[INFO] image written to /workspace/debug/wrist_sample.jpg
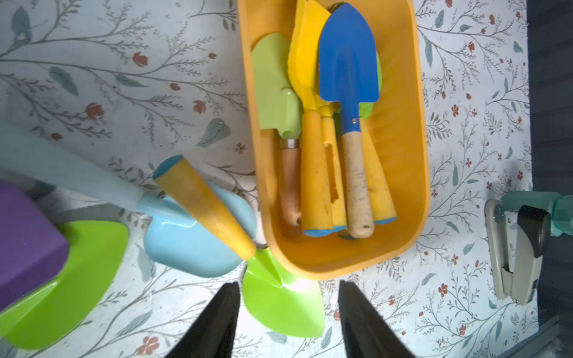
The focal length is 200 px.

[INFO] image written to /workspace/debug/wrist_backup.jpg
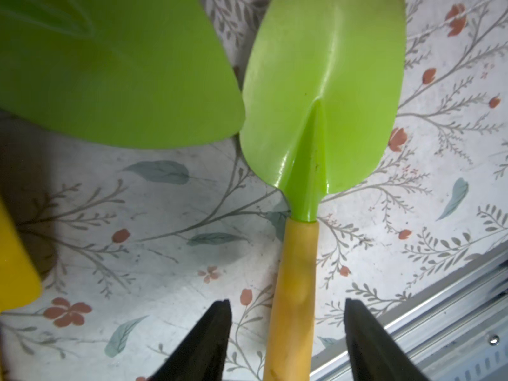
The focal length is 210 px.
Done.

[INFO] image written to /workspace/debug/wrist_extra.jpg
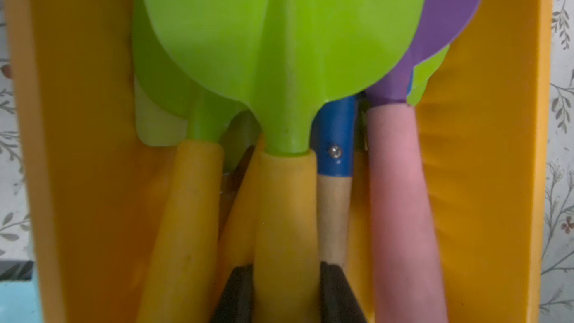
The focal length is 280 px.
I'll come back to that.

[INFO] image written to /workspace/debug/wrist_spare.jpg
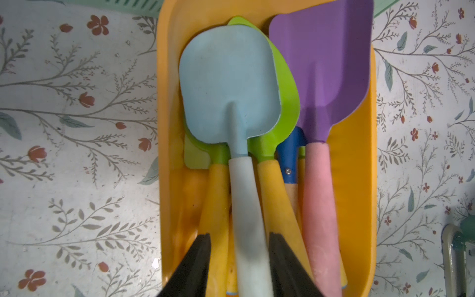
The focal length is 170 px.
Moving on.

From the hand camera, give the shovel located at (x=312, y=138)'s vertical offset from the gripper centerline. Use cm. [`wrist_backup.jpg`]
up 6.4

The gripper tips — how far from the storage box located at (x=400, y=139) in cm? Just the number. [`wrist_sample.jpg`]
18.4

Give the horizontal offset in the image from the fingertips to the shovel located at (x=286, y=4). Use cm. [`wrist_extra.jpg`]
right 0.1

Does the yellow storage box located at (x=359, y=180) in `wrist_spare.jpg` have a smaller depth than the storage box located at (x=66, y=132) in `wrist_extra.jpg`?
No.

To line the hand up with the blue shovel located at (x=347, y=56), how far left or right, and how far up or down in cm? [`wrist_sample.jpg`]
right 5.9 / up 9.9

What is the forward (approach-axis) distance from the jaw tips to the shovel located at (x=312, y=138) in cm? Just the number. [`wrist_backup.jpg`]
3.3

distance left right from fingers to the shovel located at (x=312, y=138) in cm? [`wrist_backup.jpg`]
right 1.3

